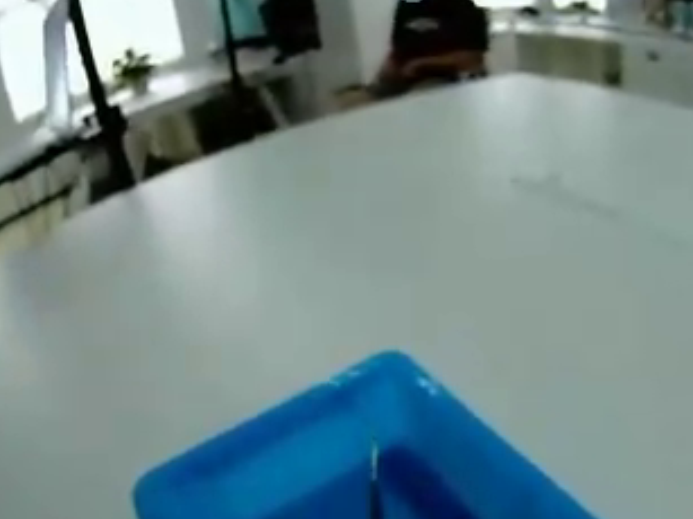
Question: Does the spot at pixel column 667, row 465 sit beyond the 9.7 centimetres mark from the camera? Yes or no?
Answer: Yes.

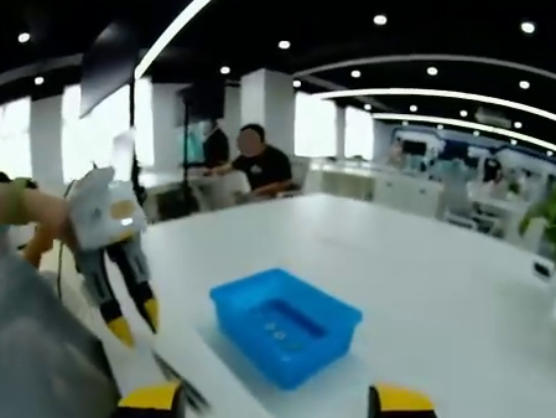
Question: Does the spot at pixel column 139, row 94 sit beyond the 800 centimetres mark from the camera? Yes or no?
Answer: No.

